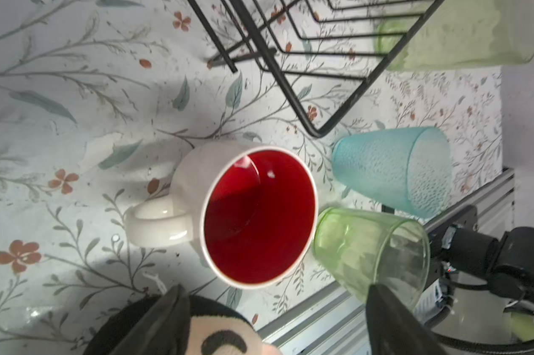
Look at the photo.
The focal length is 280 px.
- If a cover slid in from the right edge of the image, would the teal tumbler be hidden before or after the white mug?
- Before
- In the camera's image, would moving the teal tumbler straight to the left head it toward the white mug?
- Yes
